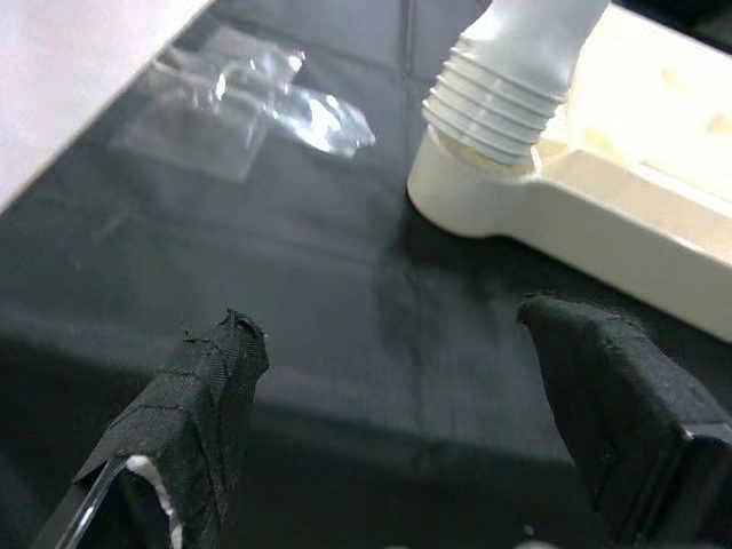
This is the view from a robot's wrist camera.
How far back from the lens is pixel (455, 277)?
8.1 in.

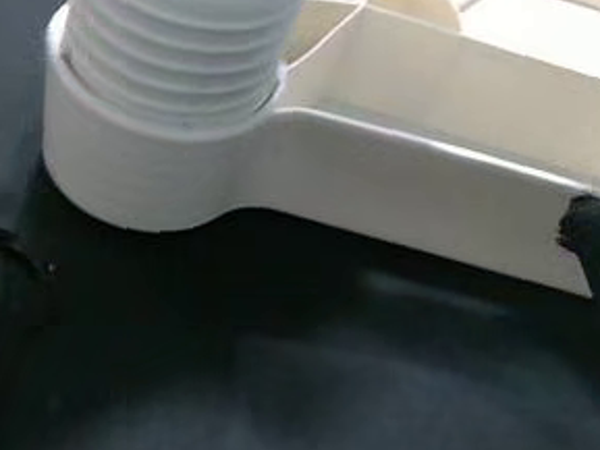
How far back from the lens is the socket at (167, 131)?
6.7 in.

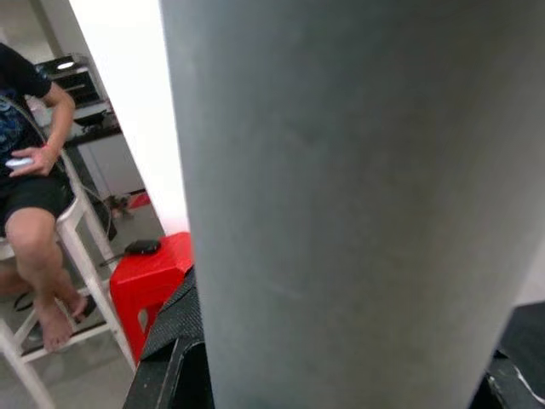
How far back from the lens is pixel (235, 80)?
1.6 in.

